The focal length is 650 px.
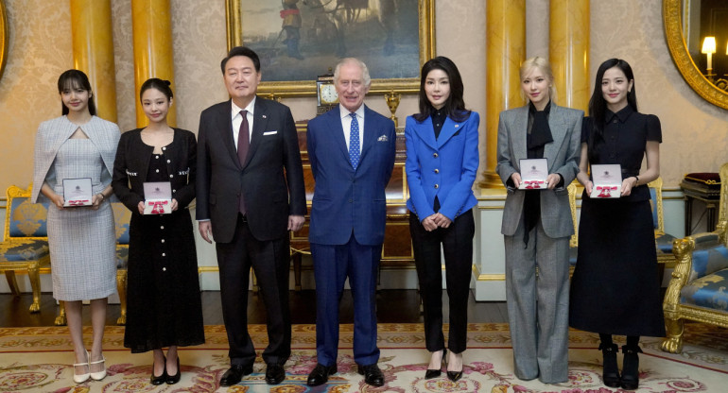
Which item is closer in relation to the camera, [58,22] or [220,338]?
[220,338]

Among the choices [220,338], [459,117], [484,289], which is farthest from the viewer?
[484,289]

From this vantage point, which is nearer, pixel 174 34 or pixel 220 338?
pixel 220 338

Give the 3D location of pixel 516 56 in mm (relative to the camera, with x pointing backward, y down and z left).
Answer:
(-5426, -1178, -1281)

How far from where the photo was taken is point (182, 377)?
3.70 m

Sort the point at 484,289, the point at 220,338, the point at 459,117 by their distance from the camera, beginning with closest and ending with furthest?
the point at 459,117 < the point at 220,338 < the point at 484,289

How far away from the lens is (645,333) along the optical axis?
10.9 ft

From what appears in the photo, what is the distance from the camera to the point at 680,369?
12.0 feet

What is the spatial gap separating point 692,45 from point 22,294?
636 cm

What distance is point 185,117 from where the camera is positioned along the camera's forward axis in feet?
19.8

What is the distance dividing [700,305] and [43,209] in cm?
521

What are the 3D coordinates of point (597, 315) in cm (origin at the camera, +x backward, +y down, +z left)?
(-339, 62, -122)

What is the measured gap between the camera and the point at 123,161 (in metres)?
3.54

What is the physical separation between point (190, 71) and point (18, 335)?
2.70m

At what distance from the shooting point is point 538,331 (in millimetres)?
3520

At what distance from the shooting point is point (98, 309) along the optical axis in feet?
12.3

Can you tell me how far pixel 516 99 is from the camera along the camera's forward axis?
17.9ft

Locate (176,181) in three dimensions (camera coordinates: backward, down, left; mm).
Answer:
(-3523, -80, 1023)

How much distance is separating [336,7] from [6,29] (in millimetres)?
3002

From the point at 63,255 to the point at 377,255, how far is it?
1764mm

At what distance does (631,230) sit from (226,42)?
13.2 feet

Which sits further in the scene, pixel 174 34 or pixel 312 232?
pixel 174 34

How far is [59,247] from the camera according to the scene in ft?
11.9
